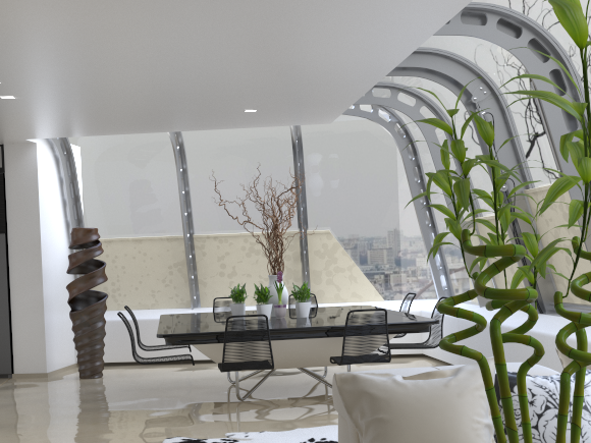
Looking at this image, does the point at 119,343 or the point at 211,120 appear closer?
the point at 211,120

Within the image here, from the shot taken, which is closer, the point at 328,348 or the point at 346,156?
the point at 328,348

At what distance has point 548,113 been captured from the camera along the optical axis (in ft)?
23.3

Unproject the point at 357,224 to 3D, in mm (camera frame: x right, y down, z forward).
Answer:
(823, 44, 12058)

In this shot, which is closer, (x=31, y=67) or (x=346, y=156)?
(x=31, y=67)

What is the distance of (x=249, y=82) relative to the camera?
7.98 metres

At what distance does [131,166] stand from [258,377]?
3.55 metres

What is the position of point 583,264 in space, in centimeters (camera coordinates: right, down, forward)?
(251, 37, 783)

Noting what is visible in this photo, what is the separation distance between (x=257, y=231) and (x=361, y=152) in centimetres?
176

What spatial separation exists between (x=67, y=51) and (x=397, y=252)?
21.2 feet

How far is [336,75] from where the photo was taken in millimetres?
7800

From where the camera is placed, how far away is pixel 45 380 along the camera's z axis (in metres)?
10.9

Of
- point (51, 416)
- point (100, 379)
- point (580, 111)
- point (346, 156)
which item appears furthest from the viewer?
point (346, 156)

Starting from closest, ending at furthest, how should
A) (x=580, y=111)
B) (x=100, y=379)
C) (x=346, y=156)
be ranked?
1. (x=580, y=111)
2. (x=100, y=379)
3. (x=346, y=156)

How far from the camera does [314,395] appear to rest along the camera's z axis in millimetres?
8802

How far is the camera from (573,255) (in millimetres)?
7974

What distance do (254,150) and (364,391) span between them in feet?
29.0

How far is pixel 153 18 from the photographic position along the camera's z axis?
581 cm

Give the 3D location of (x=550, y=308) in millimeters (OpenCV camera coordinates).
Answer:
(2446, 829, 8572)

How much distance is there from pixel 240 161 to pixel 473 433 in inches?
360

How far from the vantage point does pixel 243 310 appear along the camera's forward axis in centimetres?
929

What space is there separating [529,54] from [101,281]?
235 inches

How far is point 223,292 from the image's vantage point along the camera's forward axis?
40.7 feet
